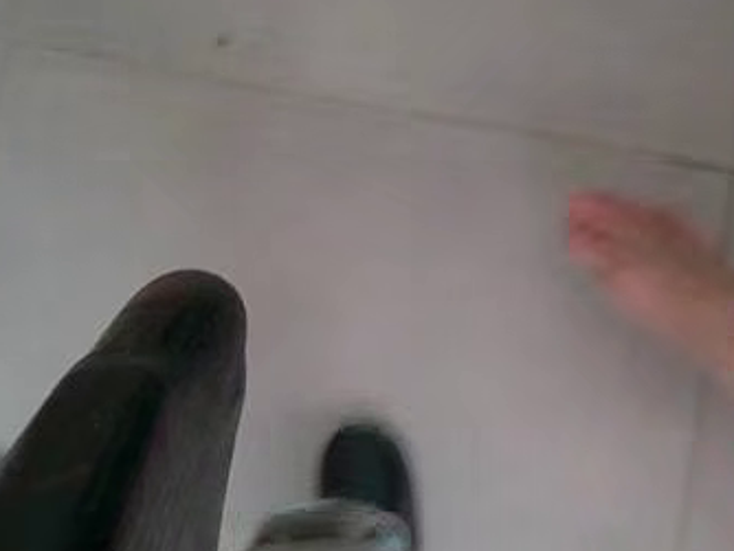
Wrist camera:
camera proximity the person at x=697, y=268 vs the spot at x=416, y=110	the person at x=697, y=268
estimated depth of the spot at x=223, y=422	9.4 cm
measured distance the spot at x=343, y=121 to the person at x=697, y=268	27.7 cm
